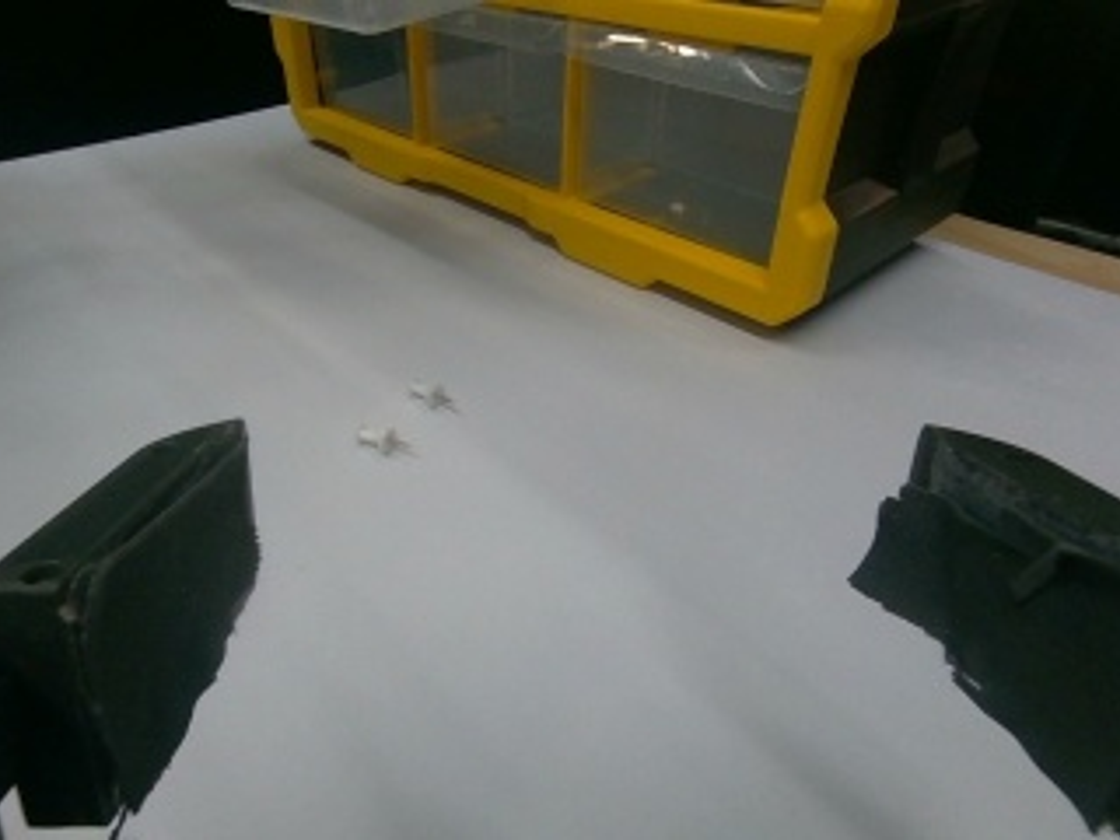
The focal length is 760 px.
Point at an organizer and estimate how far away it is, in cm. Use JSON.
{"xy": [722, 141], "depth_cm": 30.2}
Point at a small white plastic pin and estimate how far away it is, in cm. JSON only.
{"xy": [428, 393], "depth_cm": 29.0}
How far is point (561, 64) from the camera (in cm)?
34.6
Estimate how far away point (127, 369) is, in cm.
31.4
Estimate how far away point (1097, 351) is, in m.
0.30
